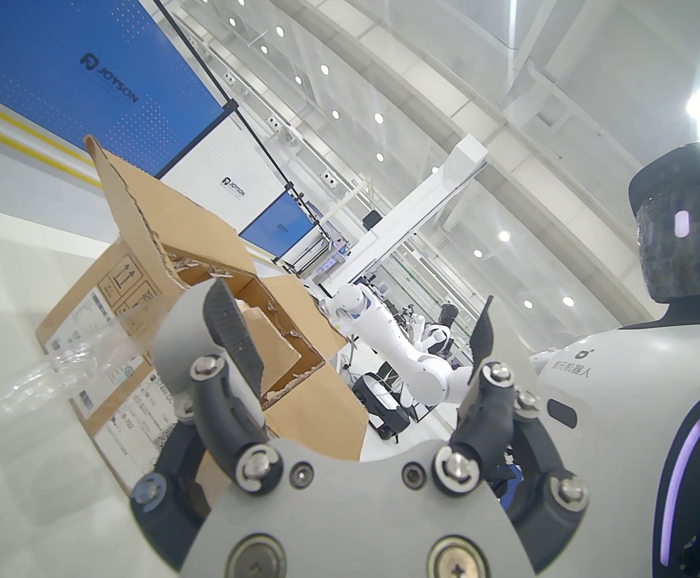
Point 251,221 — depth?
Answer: About 12ft
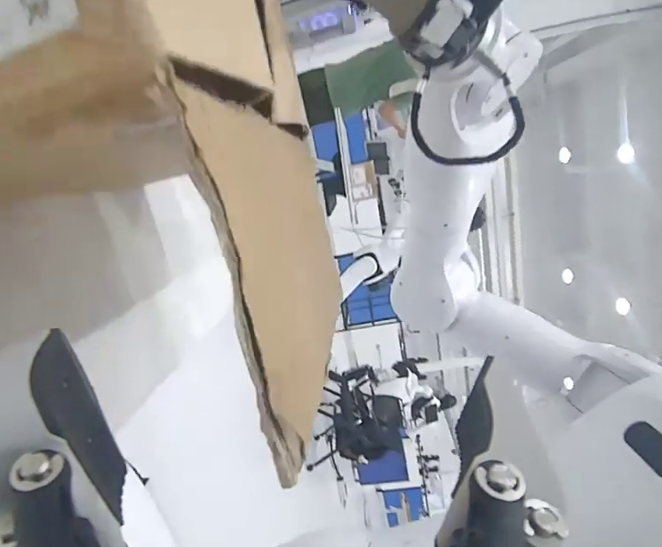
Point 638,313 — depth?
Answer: About 18ft
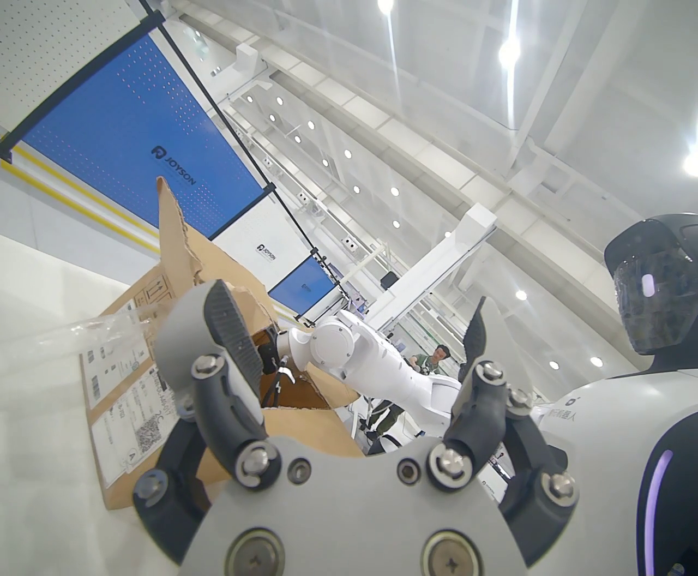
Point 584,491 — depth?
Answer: About 1ft
